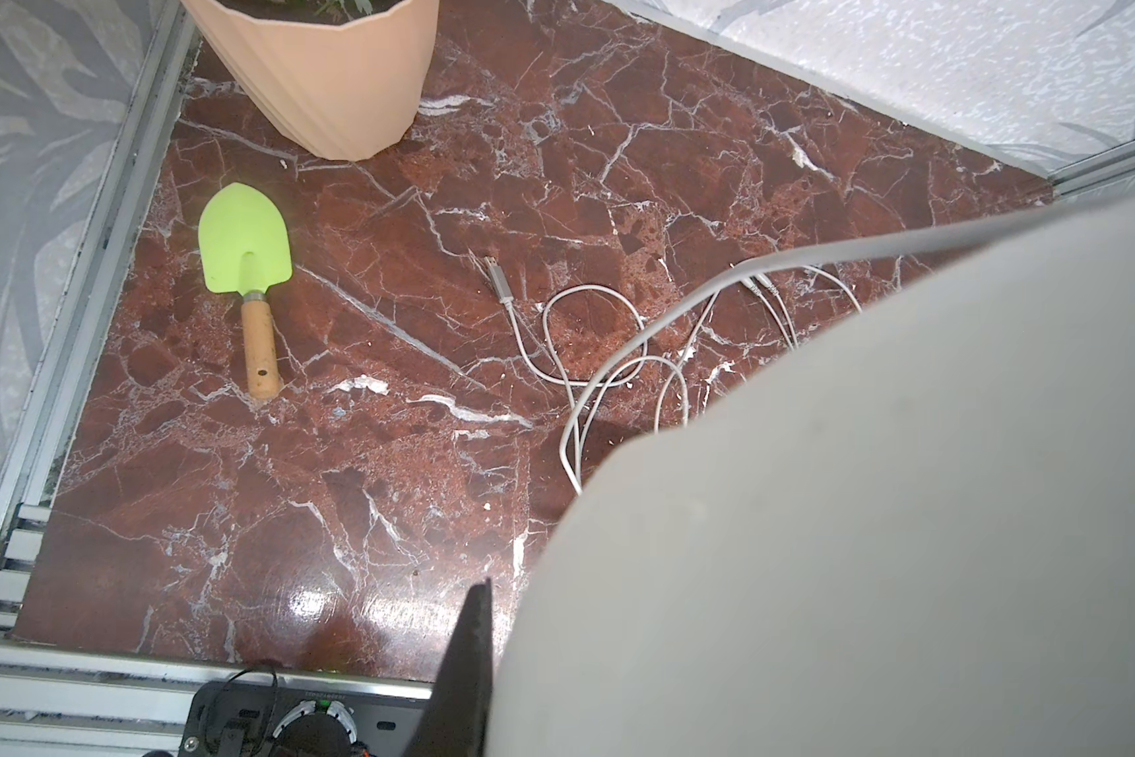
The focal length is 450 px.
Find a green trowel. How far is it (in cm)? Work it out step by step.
Location: (245, 255)
Edge pixels: (234, 184), (268, 399)
Span in pixels = sqrt((268 - 234)^2 + (399 - 184)^2) = 218 px
Physical span ≈ 19.5 cm
Depth = focal length * physical span / span in pixels = 450 * 19.5 / 218 = 40.3 cm
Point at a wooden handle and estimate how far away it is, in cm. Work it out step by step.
Location: (259, 323)
Edge pixels: (256, 300), (266, 400)
Span in pixels = sqrt((266 - 256)^2 + (400 - 300)^2) = 100 px
Physical span ≈ 8.4 cm
Depth = focal length * physical span / span in pixels = 450 * 8.4 / 100 = 37.8 cm
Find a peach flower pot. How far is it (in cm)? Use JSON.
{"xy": [333, 82], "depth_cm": 30.8}
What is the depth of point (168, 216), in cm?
40.2
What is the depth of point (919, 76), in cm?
58.5
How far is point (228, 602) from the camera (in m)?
0.378
